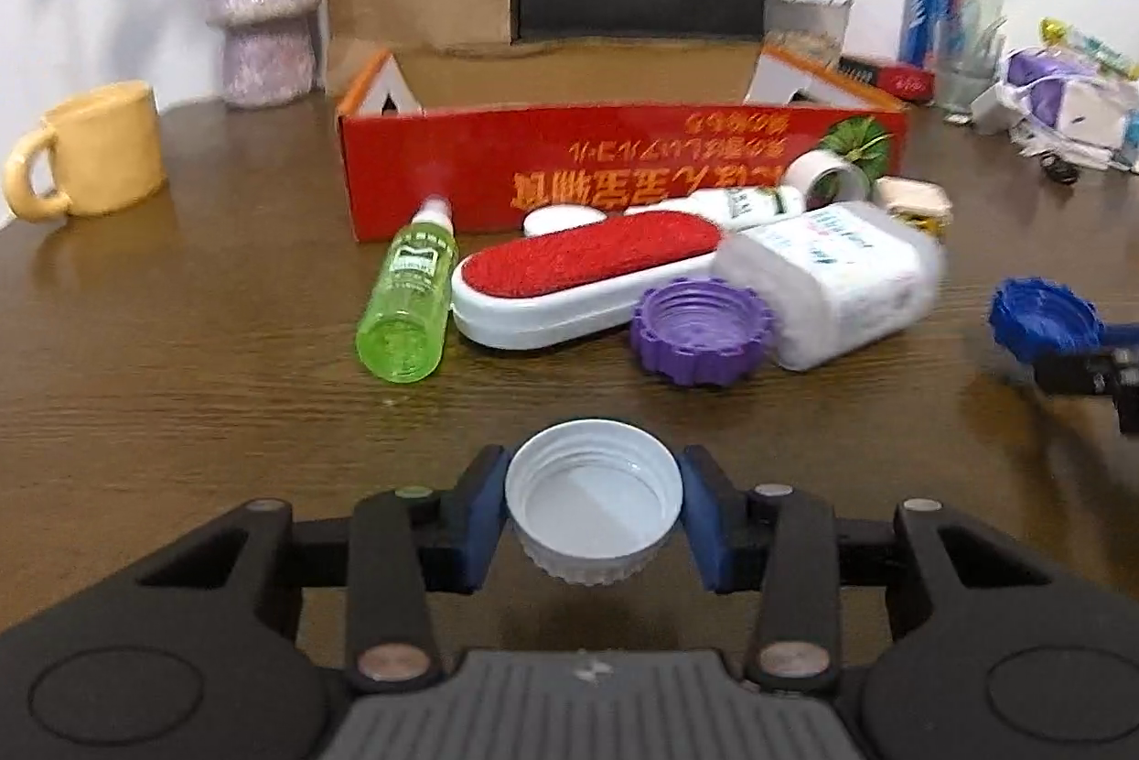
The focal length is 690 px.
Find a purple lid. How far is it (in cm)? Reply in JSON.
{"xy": [693, 330], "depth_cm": 25.6}
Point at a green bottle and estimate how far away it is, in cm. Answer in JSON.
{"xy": [404, 325], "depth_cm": 24.2}
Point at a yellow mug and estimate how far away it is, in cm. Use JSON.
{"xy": [104, 147], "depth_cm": 38.4}
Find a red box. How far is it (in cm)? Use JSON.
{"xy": [506, 131], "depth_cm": 33.3}
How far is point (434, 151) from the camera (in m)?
0.333
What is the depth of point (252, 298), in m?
0.305
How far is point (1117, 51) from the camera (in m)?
0.825
